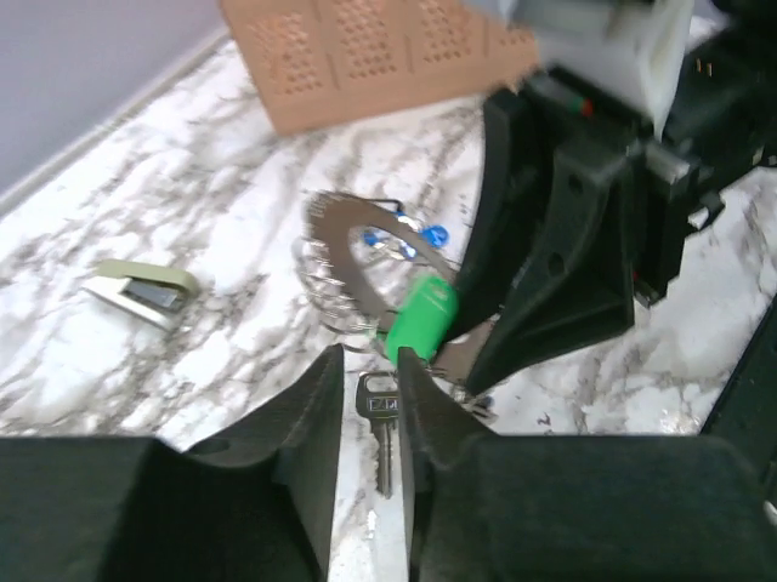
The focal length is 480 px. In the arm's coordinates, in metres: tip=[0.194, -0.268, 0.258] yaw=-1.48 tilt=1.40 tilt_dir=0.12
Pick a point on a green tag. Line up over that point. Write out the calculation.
Green tag: pixel (427, 312)
Where the gripper would land: (425, 481)
Gap right in the picture ≈ 0.016 m
Gap up in the picture ≈ 0.044 m
Picture right, in the arm's axes = (cos(yaw), sin(yaw)) = (cos(-1.48), sin(-1.48)) = (0.091, -0.996)
Picture up, in the arm's axes = (-sin(yaw), cos(yaw)) = (0.996, 0.091)
Move = gap right * picture right + gap up * picture up = 0.016 * (0.091, -0.996) + 0.044 * (0.996, 0.091) = (0.045, -0.012) m
Goal = tip + move = (0.194, -0.268) + (0.045, -0.012) = (0.239, -0.280) m
Distance to move = sqrt(0.045^2 + (-0.012)^2) = 0.047 m
Lined up before moving (within 0.02 m)? 0.047 >= 0.02, so no
